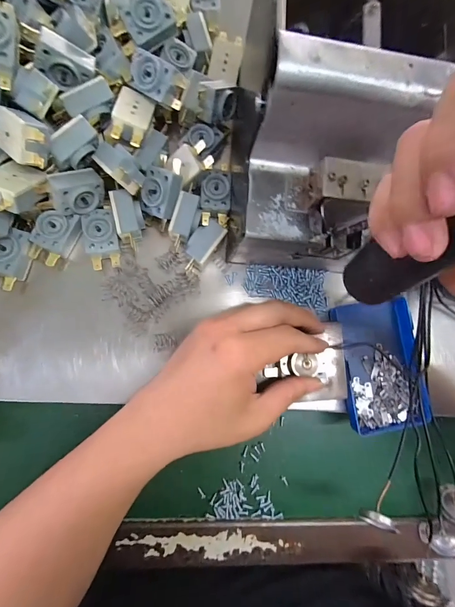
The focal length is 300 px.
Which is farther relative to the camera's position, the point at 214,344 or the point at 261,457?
the point at 261,457

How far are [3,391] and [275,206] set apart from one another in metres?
0.250

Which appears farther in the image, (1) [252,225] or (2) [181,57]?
(2) [181,57]

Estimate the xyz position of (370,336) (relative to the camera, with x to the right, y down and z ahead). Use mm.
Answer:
(139, 32, 294)

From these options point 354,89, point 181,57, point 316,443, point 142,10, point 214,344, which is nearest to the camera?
point 354,89

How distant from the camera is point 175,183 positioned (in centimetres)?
24.2

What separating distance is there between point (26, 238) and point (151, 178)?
0.358ft

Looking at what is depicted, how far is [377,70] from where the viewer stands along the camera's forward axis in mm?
149

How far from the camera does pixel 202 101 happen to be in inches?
9.93

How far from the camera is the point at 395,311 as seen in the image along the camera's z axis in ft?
0.951

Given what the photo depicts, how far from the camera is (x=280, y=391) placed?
219 mm

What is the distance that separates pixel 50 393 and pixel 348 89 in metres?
0.283

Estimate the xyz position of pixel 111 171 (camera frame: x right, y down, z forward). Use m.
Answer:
(-0.083, -0.094, 0.216)

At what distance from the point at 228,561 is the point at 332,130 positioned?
13.73 inches

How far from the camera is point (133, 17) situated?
0.230 meters

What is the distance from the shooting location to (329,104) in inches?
6.30

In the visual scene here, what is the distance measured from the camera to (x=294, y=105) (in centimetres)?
16.1

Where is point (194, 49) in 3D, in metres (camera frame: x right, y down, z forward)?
(-0.029, -0.225, 0.268)

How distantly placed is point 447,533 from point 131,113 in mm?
451

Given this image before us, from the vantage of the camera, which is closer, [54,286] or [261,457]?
[54,286]

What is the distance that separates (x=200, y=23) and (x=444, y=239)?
0.989 feet

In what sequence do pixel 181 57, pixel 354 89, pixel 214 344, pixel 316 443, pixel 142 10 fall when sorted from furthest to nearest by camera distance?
pixel 316 443, pixel 181 57, pixel 142 10, pixel 214 344, pixel 354 89

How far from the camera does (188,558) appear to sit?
263mm
